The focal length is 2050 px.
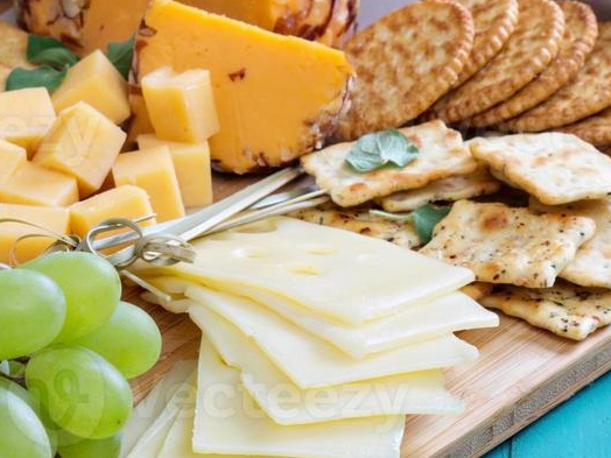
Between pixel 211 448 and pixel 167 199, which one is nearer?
pixel 211 448

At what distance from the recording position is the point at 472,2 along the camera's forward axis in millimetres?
2420

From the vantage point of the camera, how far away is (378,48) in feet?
7.89

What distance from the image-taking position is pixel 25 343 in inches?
68.0

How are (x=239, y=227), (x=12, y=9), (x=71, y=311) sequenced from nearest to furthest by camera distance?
(x=71, y=311)
(x=239, y=227)
(x=12, y=9)

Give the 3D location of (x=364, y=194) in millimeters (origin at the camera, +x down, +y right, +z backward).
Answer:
(-37, 62, -2170)

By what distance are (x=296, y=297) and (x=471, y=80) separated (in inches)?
20.4

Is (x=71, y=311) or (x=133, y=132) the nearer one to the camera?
(x=71, y=311)

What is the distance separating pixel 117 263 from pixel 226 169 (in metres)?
0.34

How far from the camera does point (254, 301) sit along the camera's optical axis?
198 cm

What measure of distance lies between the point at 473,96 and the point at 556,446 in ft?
1.53

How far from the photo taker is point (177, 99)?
221cm

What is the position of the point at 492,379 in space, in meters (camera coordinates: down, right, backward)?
(0.15, 0.18, -2.02)

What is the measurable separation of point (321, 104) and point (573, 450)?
1.59 ft

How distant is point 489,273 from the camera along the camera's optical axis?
2089 mm

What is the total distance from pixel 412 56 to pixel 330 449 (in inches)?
25.8

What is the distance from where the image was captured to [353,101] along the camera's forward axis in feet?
7.76

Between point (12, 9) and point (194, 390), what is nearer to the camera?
point (194, 390)

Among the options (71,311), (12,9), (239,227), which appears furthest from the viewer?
(12,9)

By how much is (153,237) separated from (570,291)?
434 mm

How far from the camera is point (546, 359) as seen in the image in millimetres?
2055

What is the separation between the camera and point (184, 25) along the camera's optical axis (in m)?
2.25

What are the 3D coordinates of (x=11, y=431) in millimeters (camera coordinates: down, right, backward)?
(166, -240, -1666)
